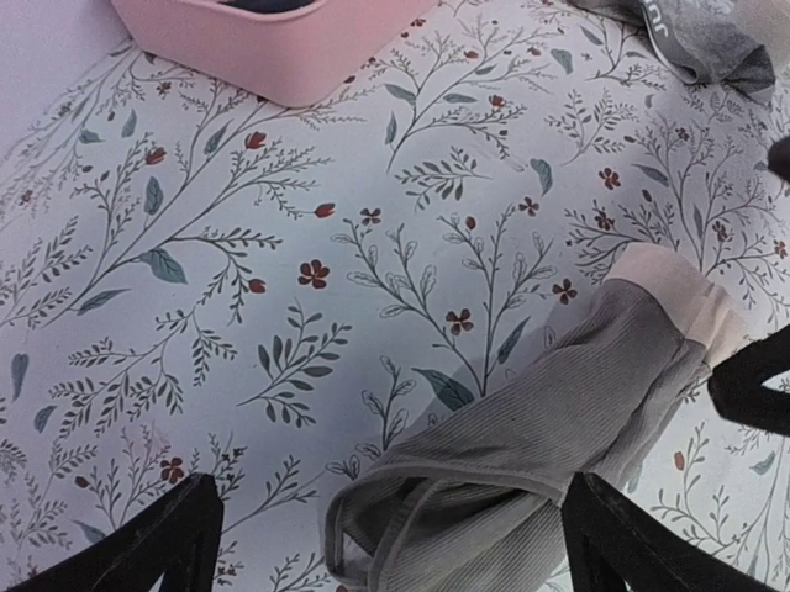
lateral and vertical gripper move to the ribbed grey cloth located at (453, 512) (millimeters; use signs: + is right and down)	[27, 71]
Up/down to aim the fingers at the pink divided tray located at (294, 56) (camera frame)	up
the pink divided tray depth along approach from the jaw tips (millimeters)	185
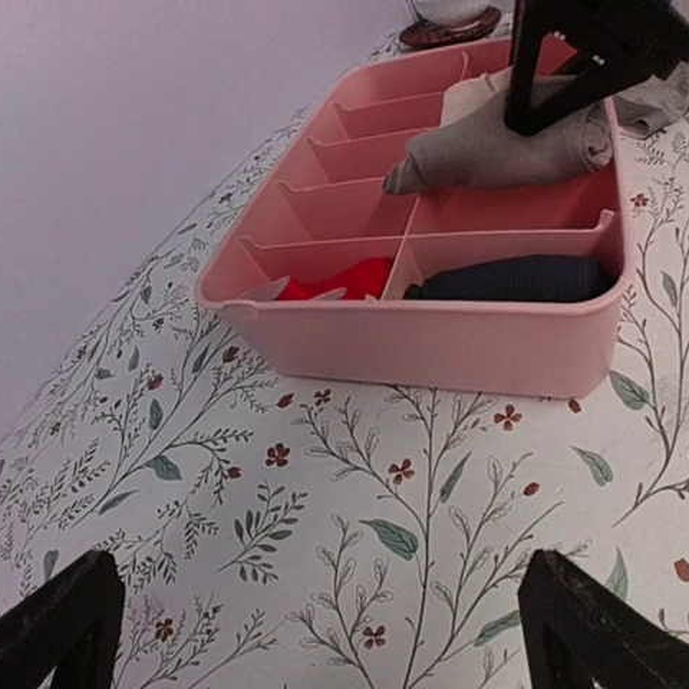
lateral and vertical gripper move to the pink divided tray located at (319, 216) (millimeters; use signs: + is right and down)	[-2, -19]
the pink divided tray depth along approach from the jaw tips (millimeters)	282
